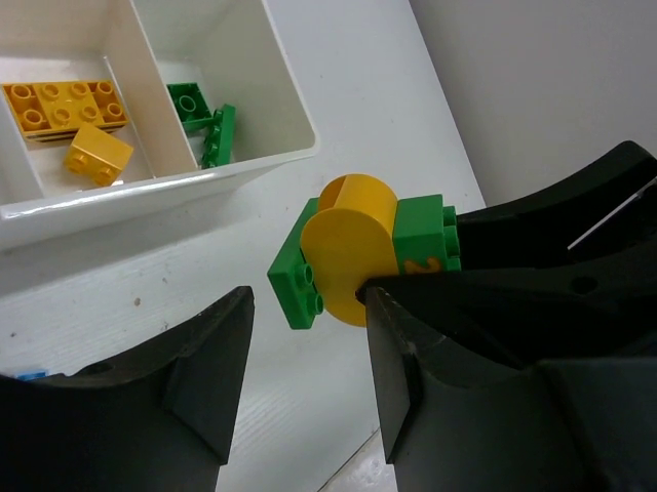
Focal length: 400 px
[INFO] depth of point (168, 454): 2.8 in
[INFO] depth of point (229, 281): 12.9 in
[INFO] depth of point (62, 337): 9.6 in
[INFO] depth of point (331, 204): 6.2 in
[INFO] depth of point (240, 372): 5.0 in
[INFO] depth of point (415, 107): 22.9 in
